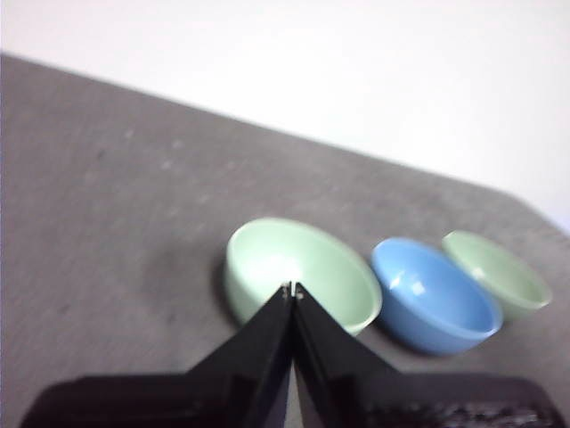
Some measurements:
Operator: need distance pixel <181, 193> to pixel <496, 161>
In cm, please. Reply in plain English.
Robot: Straight-line distance, pixel <181, 193> to pixel <496, 161>: 86.9 cm.
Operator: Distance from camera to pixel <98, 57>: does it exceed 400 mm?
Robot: yes
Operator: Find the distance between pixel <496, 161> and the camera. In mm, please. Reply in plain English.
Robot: Measured from the camera, pixel <496, 161> is 1043 mm away.
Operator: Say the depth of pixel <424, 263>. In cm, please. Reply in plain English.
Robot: From where the picture was taken, pixel <424, 263> is about 47.0 cm away.
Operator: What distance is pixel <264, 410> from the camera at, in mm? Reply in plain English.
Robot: The distance between the lens and pixel <264, 410> is 85 mm.
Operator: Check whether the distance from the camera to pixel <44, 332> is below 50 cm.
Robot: yes
